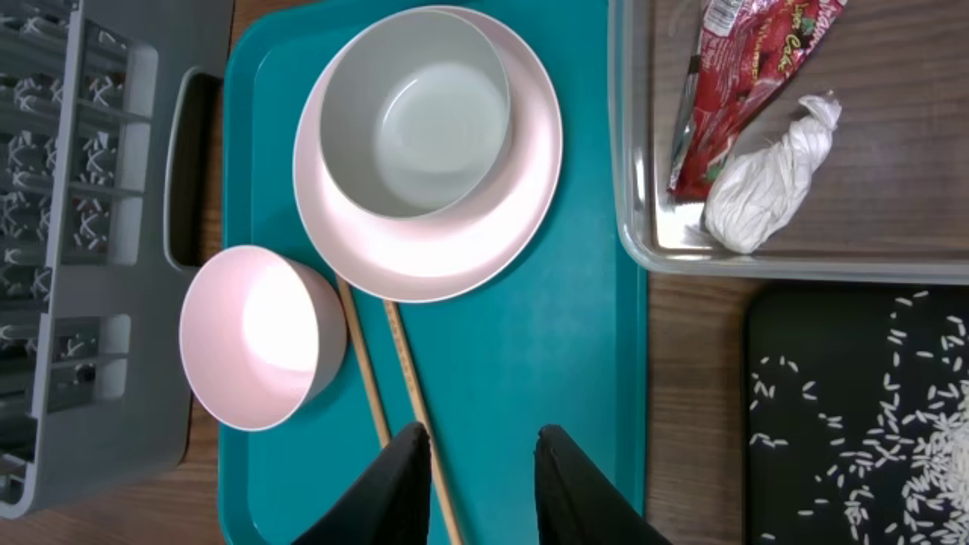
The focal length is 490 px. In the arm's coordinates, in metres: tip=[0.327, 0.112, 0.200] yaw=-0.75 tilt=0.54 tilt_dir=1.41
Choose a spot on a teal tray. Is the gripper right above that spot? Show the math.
Teal tray: at (589, 395)
Where the gripper would land: (592, 335)
Error right in the image ≈ -0.001 m
Error up in the image ≈ -0.036 m
Image right, in the arm's axes = (cos(yaw), sin(yaw)) = (cos(-0.75), sin(-0.75)) = (0.732, -0.682)
Image up, in the arm's axes = (-sin(yaw), cos(yaw)) = (0.682, 0.732)
Move = error right × image right + error up × image up = -0.001 × (0.732, -0.682) + (-0.036) × (0.682, 0.732) = (-0.025, -0.026) m
New position = tip + move = (0.327, 0.112) + (-0.025, -0.026) = (0.302, 0.086) m
Distance to move = √((-0.025)² + (-0.026)²) = 0.036 m
Lined up (within 0.02 m)? 0.036 ≥ 0.02, so no
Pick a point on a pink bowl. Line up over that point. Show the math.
Pink bowl: at (259, 333)
Where the gripper would land: (592, 335)
Error right in the image ≈ -0.242 m
Error up in the image ≈ -0.010 m
Image right, in the arm's axes = (cos(yaw), sin(yaw)) = (cos(-0.75), sin(-0.75)) = (0.732, -0.682)
Image up, in the arm's axes = (-sin(yaw), cos(yaw)) = (0.682, 0.732)
Move = error right × image right + error up × image up = -0.242 × (0.732, -0.682) + (-0.010) × (0.682, 0.732) = (-0.184, 0.158) m
New position = tip + move = (0.327, 0.112) + (-0.184, 0.158) = (0.143, 0.270) m
Distance to move = √((-0.184)² + 0.158²) = 0.243 m
Lined up already (within 0.02 m)? 0.243 ≥ 0.02, so no
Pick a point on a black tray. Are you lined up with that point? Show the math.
Black tray: at (801, 348)
Where the gripper would land: (592, 335)
Error right in the image ≈ 0.107 m
Error up in the image ≈ -0.002 m
Image right, in the arm's axes = (cos(yaw), sin(yaw)) = (cos(-0.75), sin(-0.75)) = (0.732, -0.682)
Image up, in the arm's axes = (-sin(yaw), cos(yaw)) = (0.682, 0.732)
Move = error right × image right + error up × image up = 0.107 × (0.732, -0.682) + (-0.002) × (0.682, 0.732) = (0.077, -0.074) m
New position = tip + move = (0.327, 0.112) + (0.077, -0.074) = (0.404, 0.038) m
Distance to move = √(0.077² + (-0.074)²) = 0.107 m
Lined up (within 0.02 m)? 0.107 ≥ 0.02, so no
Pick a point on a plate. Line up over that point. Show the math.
Plate: at (453, 259)
Where the gripper would land: (592, 335)
Error right in the image ≈ -0.085 m
Error up in the image ≈ 0.045 m
Image right, in the arm's axes = (cos(yaw), sin(yaw)) = (cos(-0.75), sin(-0.75)) = (0.732, -0.682)
Image up, in the arm's axes = (-sin(yaw), cos(yaw)) = (0.682, 0.732)
Move = error right × image right + error up × image up = -0.085 × (0.732, -0.682) + 0.045 × (0.682, 0.732) = (-0.032, 0.091) m
New position = tip + move = (0.327, 0.112) + (-0.032, 0.091) = (0.295, 0.203) m
Distance to move = √((-0.032)² + 0.091²) = 0.096 m
Lined up already (within 0.02 m)? 0.096 ≥ 0.02, so no
